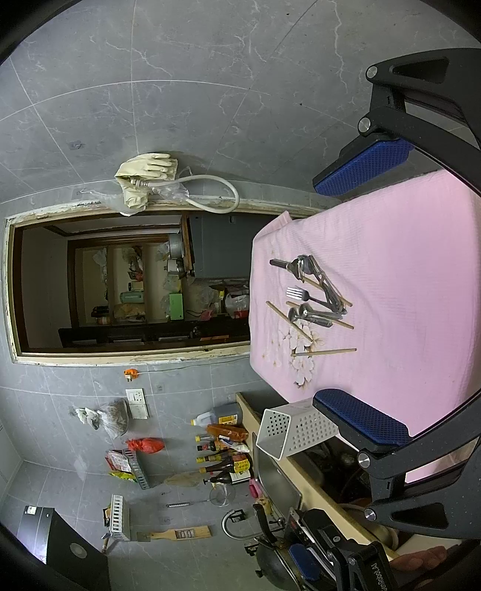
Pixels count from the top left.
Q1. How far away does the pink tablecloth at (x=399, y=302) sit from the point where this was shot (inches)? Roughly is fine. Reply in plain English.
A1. 11 inches from the camera.

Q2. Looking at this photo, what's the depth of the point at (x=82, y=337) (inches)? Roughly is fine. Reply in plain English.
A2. About 60 inches from the camera.

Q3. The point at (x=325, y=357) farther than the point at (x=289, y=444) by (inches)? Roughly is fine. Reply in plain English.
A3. Estimated 6 inches.

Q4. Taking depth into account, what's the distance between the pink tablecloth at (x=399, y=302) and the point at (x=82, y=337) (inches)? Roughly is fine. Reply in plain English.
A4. approx 82 inches

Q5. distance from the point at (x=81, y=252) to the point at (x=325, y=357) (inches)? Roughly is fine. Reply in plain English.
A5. Looks like 96 inches.

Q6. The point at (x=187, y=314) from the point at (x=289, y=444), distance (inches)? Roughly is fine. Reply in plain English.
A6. It's about 84 inches.

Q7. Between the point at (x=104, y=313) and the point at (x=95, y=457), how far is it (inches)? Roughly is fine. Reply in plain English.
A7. 58 inches

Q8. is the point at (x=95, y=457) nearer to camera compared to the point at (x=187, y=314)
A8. Yes.

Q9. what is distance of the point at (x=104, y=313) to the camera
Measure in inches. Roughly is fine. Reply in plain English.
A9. Roughly 77 inches.

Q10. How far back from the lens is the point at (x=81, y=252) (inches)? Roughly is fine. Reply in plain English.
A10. I'd say 73 inches.

